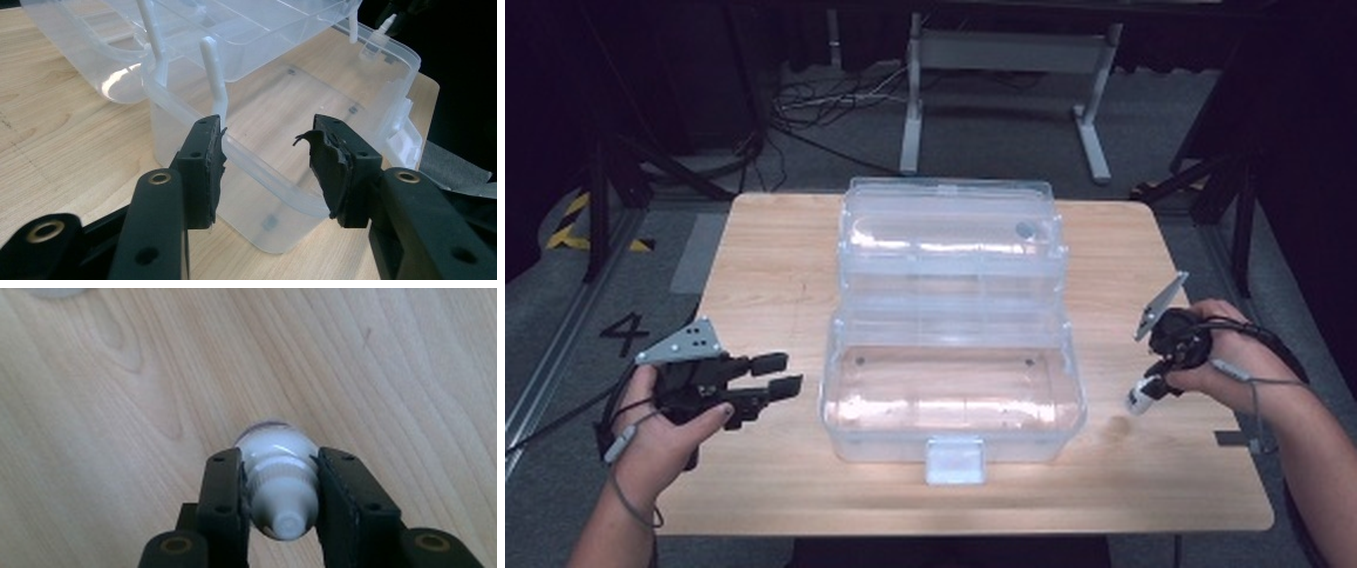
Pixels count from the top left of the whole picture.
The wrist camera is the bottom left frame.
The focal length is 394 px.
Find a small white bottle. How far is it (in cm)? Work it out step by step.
Position in the image: (279, 478)
Edge pixels: (248, 481), (316, 481)
Apparent size = 316 - 248 = 68 px
Physical size ≈ 1.7 cm
Distance = focal length × physical size / apparent size = 394 × 1.7 / 68 = 9.8 cm
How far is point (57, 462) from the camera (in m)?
0.190
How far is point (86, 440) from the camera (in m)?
0.189
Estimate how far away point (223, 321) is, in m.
0.180
